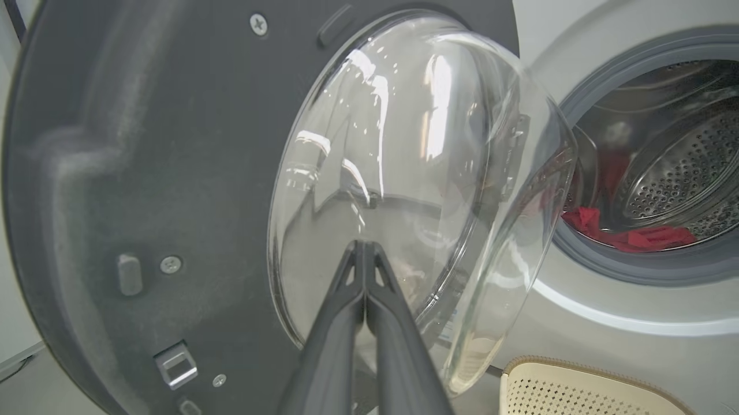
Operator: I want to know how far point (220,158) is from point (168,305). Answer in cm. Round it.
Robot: 6 cm
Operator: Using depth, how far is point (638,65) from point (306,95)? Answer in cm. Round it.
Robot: approx 41 cm
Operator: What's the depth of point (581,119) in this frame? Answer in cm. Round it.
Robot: Depth: 36 cm.
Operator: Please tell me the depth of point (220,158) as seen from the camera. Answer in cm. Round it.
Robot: Looks like 10 cm.
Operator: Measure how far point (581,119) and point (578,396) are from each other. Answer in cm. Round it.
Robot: About 46 cm, straight-line.
